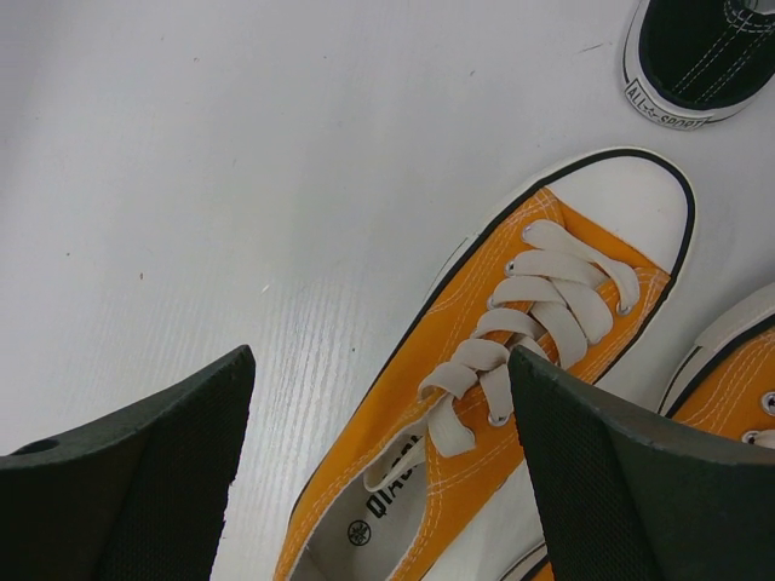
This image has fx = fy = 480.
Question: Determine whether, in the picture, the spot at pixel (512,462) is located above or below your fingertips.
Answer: The spot at pixel (512,462) appears below the fingertips in the picture.

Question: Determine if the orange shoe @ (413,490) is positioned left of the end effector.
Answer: no

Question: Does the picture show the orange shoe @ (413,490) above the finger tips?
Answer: No.

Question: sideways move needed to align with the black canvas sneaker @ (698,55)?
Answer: Maybe 12.5 centimeters to the right.

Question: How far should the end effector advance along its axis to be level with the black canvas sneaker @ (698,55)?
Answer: Roughly 10.7 centimeters.

